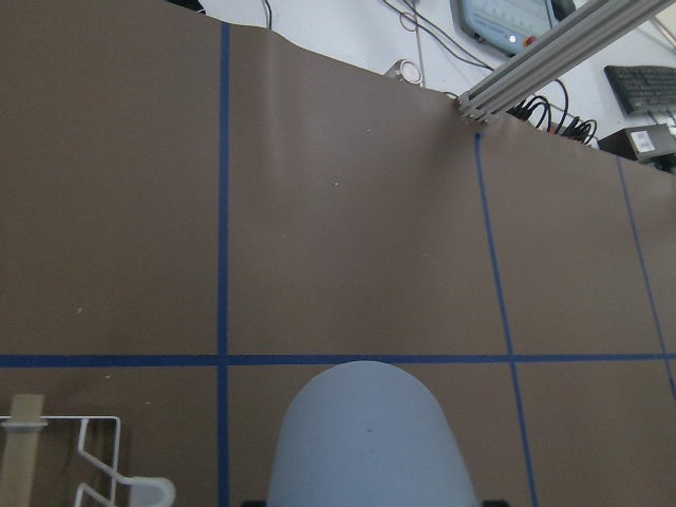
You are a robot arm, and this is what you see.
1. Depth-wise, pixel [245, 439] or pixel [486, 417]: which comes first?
I'd say pixel [245, 439].
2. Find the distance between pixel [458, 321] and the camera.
The depth is 0.526 m.
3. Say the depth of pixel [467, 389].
Its depth is about 0.514 m.
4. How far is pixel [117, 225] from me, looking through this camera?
It's about 0.418 m away.
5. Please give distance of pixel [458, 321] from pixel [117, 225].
Just about 0.349 m.
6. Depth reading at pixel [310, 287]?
The depth is 0.471 m.
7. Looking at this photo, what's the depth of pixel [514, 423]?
Roughly 0.529 m from the viewpoint.
